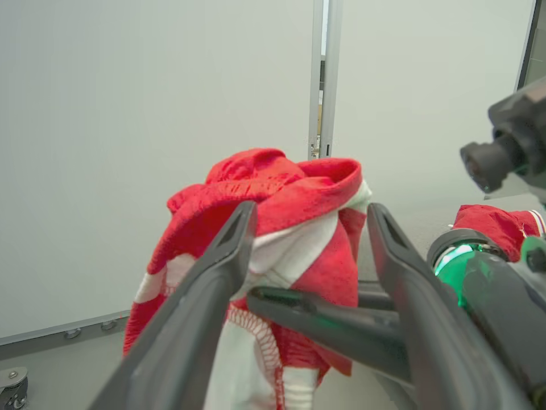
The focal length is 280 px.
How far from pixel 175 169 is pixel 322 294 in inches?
26.12

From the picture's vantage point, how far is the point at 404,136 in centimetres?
95.5

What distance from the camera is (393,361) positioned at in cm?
9.0

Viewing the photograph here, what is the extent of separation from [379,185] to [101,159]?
83.5 cm

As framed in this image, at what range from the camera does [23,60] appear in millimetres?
541

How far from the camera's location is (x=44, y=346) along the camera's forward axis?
30.48 inches

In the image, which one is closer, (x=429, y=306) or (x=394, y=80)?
(x=429, y=306)

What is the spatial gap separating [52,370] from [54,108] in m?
0.612

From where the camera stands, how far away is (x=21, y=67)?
545 millimetres

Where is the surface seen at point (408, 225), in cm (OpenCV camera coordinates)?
(32.0, 4.9, 62.9)

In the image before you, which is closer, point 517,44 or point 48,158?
point 48,158

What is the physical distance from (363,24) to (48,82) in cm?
78.5

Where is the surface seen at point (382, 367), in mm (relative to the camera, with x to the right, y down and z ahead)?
(38, 56, 93)

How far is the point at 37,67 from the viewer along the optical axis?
1.818ft

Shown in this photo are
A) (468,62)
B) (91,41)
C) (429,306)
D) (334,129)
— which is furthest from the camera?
(468,62)

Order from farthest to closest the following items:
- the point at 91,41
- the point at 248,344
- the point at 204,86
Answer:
the point at 204,86 → the point at 91,41 → the point at 248,344

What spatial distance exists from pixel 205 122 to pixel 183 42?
17.8cm

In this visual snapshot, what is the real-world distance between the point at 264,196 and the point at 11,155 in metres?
0.703

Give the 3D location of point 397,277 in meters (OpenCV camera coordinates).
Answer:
(0.038, 0.022, 0.082)

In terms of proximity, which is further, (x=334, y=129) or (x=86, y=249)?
(x=334, y=129)

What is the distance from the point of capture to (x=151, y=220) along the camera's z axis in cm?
73.3

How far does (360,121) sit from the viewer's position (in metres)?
0.866

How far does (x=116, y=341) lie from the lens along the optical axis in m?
0.788
